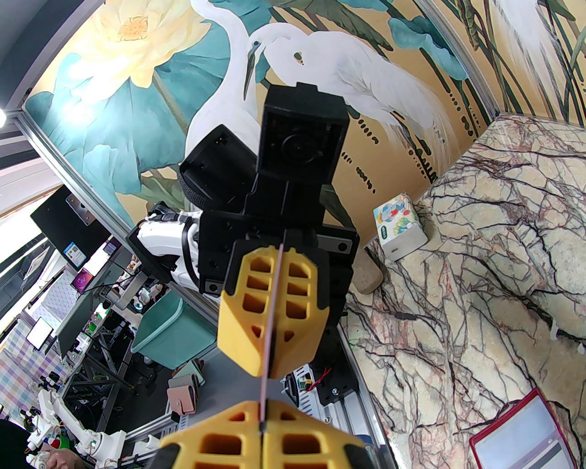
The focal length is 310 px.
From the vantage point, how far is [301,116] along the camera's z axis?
135 mm

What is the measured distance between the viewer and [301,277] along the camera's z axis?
16.2 centimetres

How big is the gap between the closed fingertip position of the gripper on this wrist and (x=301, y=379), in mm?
494

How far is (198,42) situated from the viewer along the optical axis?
59.3 cm

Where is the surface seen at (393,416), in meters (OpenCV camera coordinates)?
(0.179, 0.248, 0.340)

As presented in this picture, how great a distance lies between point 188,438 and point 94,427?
3.69 m

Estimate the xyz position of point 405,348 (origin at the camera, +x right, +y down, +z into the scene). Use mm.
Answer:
(220, 173, 417)

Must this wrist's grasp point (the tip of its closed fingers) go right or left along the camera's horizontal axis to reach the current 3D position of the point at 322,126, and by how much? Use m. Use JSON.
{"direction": "right", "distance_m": 0.026}

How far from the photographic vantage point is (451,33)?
549mm

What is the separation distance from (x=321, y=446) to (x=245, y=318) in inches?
2.98

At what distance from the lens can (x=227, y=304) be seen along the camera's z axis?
13.7 cm

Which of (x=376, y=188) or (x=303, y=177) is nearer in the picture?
(x=303, y=177)

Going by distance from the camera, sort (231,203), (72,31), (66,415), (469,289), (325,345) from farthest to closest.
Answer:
(72,31)
(66,415)
(325,345)
(469,289)
(231,203)

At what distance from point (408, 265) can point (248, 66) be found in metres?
0.55

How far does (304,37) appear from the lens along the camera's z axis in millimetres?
598

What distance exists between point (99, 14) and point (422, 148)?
933 mm

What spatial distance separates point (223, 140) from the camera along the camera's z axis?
24.7 cm

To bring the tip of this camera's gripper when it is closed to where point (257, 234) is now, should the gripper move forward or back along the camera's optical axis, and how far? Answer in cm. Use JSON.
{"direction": "forward", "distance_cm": 9.2}

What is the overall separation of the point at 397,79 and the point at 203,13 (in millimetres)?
500

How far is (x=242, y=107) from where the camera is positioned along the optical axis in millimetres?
655

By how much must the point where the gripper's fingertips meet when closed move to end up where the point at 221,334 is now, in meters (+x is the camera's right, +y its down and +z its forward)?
(-0.023, -0.001, 0.055)

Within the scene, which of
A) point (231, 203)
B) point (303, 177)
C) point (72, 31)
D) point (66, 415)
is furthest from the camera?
point (72, 31)

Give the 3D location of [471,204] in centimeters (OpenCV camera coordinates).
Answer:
(41.6, -6.5, 50.9)

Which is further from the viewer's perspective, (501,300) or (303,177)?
(501,300)

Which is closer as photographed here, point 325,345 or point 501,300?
point 501,300

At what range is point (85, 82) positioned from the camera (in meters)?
0.60

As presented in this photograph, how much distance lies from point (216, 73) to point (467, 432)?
2.619 ft
